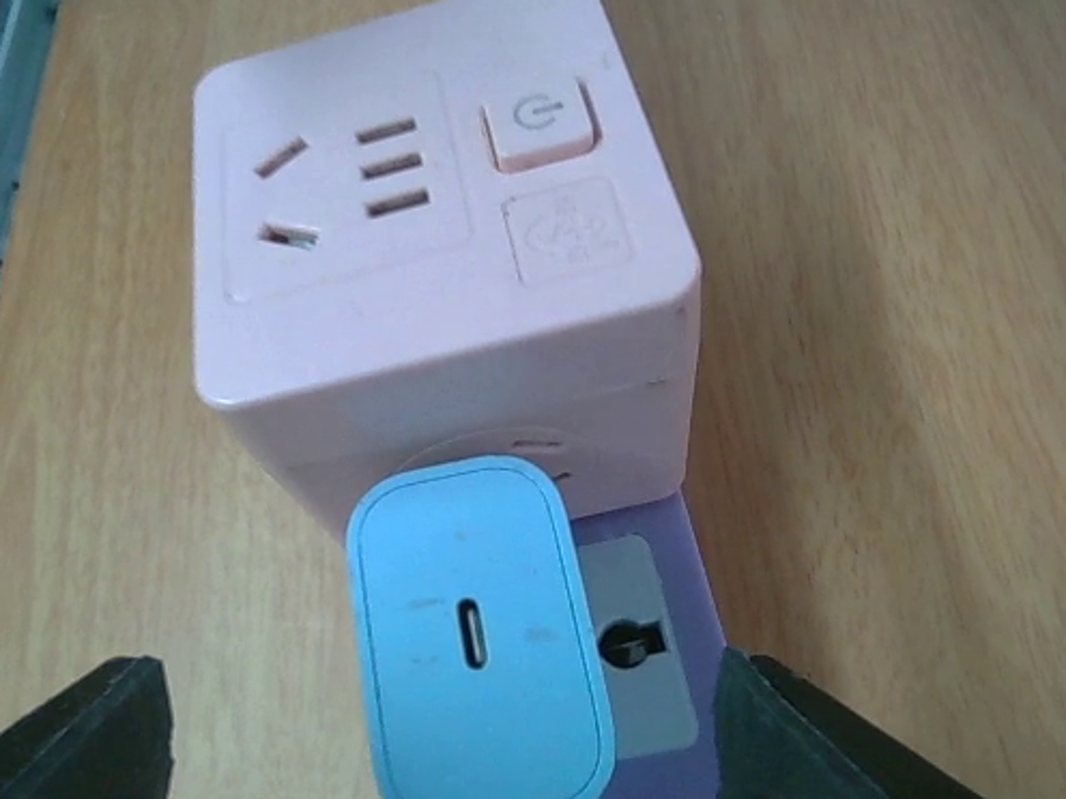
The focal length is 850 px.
Let's figure out how wide the white adapter located at (448, 258) is. Use meters. Use a full sentence.
Answer: The white adapter located at (448, 258) has a width of 0.058 metres.
depth from camera for the white adapter located at (448, 258)
Use meters. Use a full sentence.
Answer: The image puts the white adapter located at (448, 258) at a depth of 0.098 metres.
How far does the camera sit from the light blue plug located at (486, 690) in meters? Use a full sentence.
Answer: The depth of the light blue plug located at (486, 690) is 0.096 metres.
